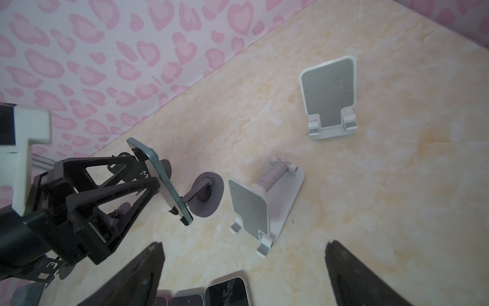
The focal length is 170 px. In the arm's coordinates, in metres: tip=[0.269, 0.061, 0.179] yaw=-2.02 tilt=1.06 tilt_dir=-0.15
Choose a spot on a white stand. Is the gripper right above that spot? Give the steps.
White stand: at (262, 202)
Where the gripper would land: (301, 255)
Error right in the picture ≈ -0.018 m
Error up in the picture ≈ 0.048 m
Picture right, in the arm's axes = (cos(yaw), sin(yaw)) = (cos(-2.02), sin(-2.02)) = (-0.434, -0.901)
Picture up, in the arm's axes = (-sin(yaw), cos(yaw)) = (0.901, -0.434)
Move = error right × picture right + error up × picture up = -0.018 × (-0.434, -0.901) + 0.048 × (0.901, -0.434) = (0.051, -0.005) m
Target = tip + move = (0.269, 0.061) + (0.051, -0.005) = (0.320, 0.056) m
Length of the move = √(0.051² + (-0.005)²) = 0.051 m
Lined up (within 0.02 m)? 0.051 ≥ 0.02, so no
